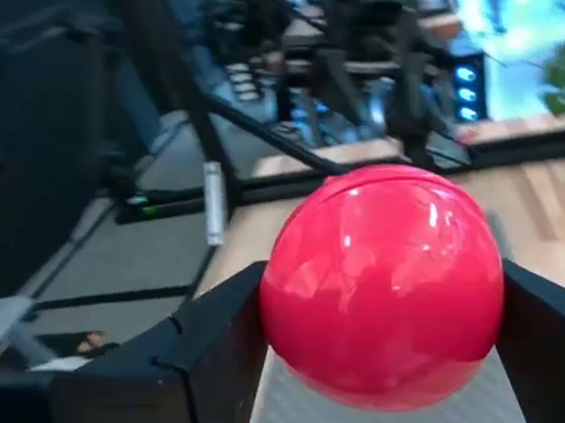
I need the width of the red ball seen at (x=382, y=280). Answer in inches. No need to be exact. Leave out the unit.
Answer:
2
